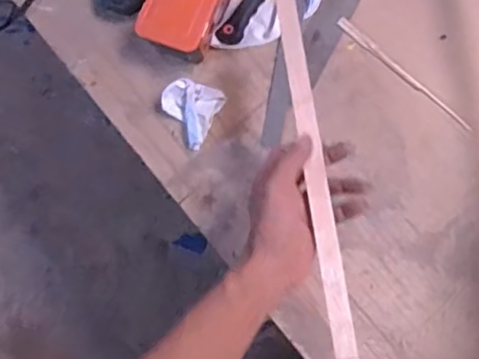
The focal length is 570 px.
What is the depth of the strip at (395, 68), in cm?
71.5
